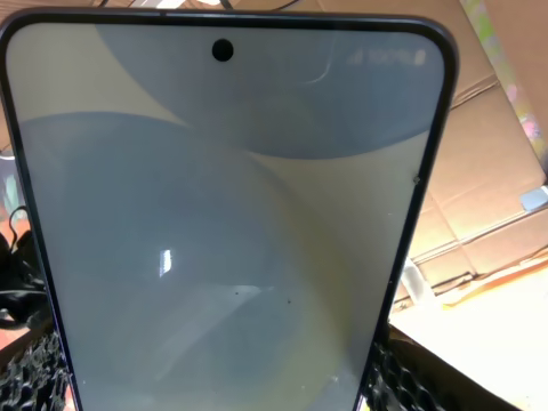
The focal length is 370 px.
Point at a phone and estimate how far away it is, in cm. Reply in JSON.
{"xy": [224, 251], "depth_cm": 7.5}
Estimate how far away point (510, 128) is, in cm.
78.7
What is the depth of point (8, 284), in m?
0.436
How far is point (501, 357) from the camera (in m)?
1.010
